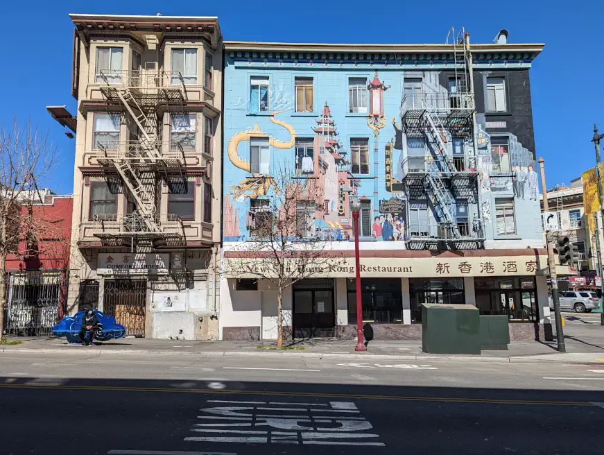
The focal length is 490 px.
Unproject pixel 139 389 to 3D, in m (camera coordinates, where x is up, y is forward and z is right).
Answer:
(-3.31, 10.14, -3.31)

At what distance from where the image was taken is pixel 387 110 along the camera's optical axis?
25332 mm

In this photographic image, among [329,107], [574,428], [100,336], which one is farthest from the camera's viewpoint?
[329,107]

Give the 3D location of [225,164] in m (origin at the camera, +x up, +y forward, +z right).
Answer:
(3.21, 25.01, -3.85)

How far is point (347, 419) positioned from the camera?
8080 millimetres

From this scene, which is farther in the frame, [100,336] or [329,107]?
[329,107]

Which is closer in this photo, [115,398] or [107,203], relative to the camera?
[115,398]

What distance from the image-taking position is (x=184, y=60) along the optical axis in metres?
25.1

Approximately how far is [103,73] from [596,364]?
24.6 m

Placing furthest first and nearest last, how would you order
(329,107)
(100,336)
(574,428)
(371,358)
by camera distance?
1. (329,107)
2. (100,336)
3. (371,358)
4. (574,428)

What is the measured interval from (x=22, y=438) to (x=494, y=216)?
73.9 ft

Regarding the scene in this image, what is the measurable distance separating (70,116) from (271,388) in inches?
888

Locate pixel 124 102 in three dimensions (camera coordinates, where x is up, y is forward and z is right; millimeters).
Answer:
(5977, 23705, -8470)

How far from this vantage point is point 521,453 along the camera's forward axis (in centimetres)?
653

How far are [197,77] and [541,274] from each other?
18487 mm

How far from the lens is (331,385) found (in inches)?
443

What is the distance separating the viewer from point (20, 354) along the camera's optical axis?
17586 millimetres

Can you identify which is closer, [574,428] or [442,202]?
[574,428]

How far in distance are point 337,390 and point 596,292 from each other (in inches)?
1896

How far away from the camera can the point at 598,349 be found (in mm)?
20224

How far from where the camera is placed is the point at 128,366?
45.4 ft

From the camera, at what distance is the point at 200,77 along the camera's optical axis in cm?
2474

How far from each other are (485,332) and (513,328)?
455 cm
